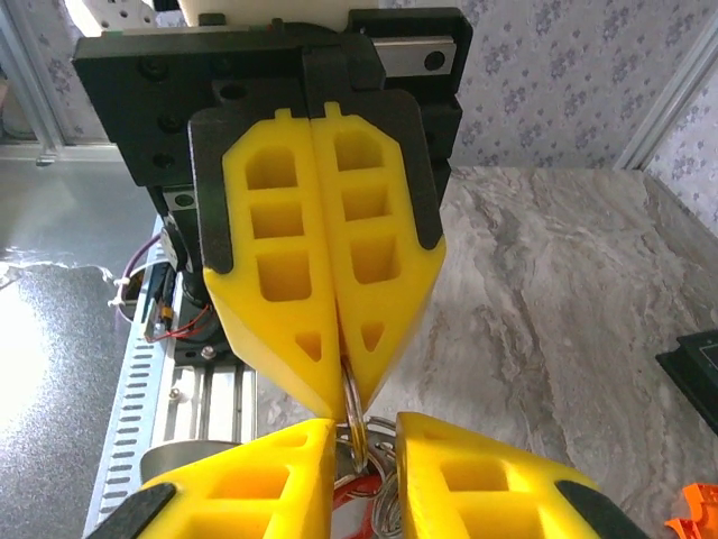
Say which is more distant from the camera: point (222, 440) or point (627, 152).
point (627, 152)
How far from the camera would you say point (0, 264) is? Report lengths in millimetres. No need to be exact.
around 496 mm
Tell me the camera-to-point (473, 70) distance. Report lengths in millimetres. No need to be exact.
around 688 mm
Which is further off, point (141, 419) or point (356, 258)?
point (141, 419)
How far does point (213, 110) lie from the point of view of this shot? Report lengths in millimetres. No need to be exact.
around 96 mm
